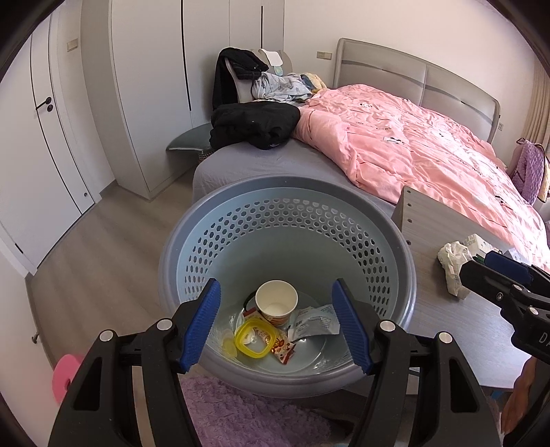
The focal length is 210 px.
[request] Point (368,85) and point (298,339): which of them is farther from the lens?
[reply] Point (368,85)
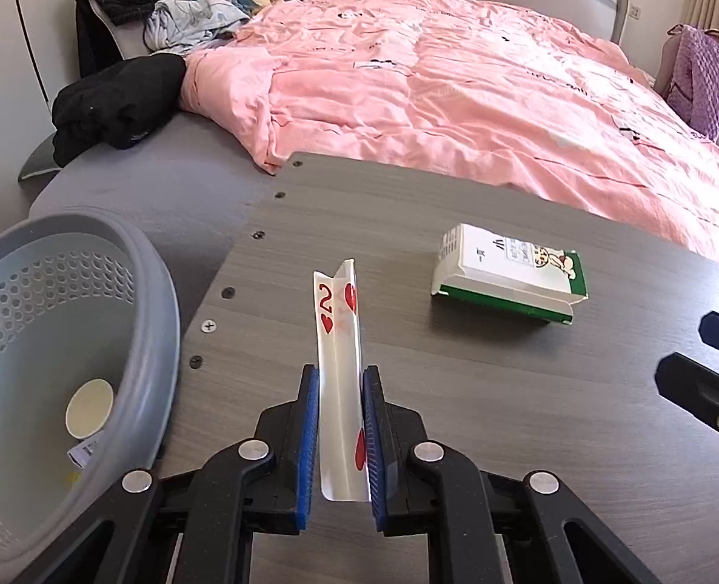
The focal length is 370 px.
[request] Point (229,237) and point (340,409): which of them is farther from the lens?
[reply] Point (229,237)
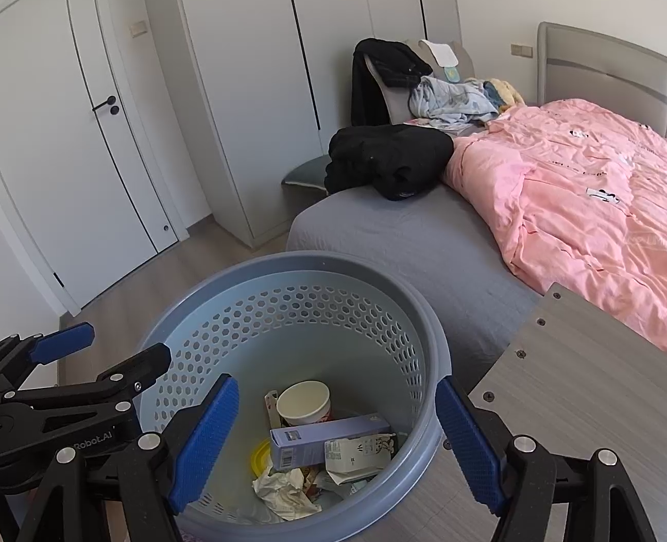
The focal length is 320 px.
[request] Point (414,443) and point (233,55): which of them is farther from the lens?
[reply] Point (233,55)
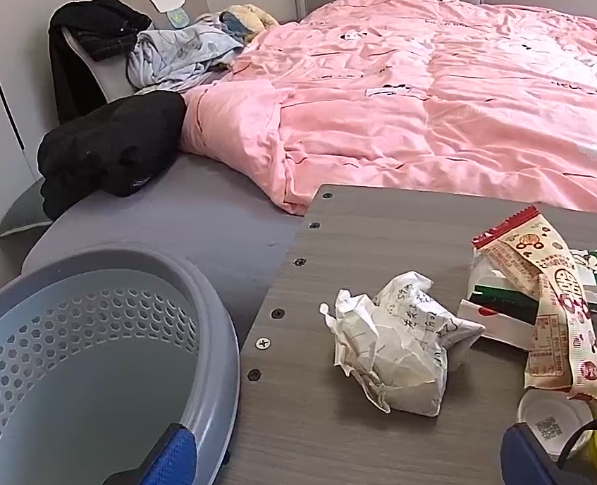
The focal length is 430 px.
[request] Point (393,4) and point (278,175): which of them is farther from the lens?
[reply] Point (393,4)
